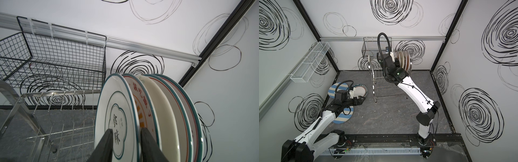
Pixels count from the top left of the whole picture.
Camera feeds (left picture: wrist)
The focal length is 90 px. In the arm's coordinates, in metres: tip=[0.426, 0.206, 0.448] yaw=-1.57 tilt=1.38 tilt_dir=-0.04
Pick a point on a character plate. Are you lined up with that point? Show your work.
Character plate: pixel (116, 112)
Where the gripper would land if lowered vertically: (118, 149)
Offset right in the picture ≈ -0.009 m
Offset up in the picture ≈ 0.042 m
Picture right, in the arm's axes = (cos(yaw), sin(yaw)) = (cos(-1.57), sin(-1.57)) = (0.001, -1.000)
Picture up, in the arm's axes = (-sin(yaw), cos(yaw)) = (1.000, 0.001)
Move = offset right × picture right + offset up × picture up = -0.009 × (0.001, -1.000) + 0.042 × (1.000, 0.001) = (0.042, 0.009) m
Target = tip + move = (0.426, 0.206) + (0.042, 0.009) = (0.468, 0.215) m
Length of the move = √(0.042² + 0.009²) = 0.043 m
Lined up (within 0.02 m)? 0.043 ≥ 0.02, so no
